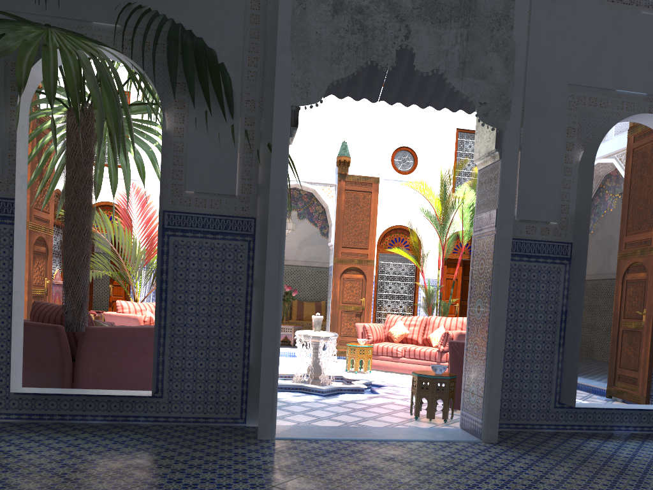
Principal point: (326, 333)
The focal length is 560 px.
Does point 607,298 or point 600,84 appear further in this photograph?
point 607,298

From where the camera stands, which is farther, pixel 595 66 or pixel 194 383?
pixel 595 66

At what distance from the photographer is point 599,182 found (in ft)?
19.9

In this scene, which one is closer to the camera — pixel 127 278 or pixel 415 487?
pixel 415 487

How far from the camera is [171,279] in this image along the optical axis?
2.88 metres

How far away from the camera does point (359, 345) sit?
625cm

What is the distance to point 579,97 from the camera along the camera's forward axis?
3186 millimetres

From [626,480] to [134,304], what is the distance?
5.03m

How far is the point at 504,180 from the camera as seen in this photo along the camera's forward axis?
9.33ft

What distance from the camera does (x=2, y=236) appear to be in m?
2.74

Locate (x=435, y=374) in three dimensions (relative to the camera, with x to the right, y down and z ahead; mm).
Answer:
(747, 281, 3836)

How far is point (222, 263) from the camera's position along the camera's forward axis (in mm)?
2920

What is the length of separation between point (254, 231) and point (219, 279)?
0.31 m

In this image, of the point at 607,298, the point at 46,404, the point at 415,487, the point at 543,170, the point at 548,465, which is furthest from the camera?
the point at 607,298

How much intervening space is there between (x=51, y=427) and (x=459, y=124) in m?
6.94

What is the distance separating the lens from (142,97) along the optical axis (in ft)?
15.0

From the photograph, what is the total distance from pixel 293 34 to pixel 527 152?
1.44 meters

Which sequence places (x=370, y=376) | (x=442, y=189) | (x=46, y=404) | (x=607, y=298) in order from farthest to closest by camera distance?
(x=607, y=298) > (x=442, y=189) > (x=370, y=376) > (x=46, y=404)

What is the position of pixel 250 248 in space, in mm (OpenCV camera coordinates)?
(-401, -446, 2937)

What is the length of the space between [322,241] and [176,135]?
7.17 meters

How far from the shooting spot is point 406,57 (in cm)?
342

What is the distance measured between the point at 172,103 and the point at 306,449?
6.08 ft

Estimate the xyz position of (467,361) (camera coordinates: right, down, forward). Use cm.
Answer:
(79, 16, 314)
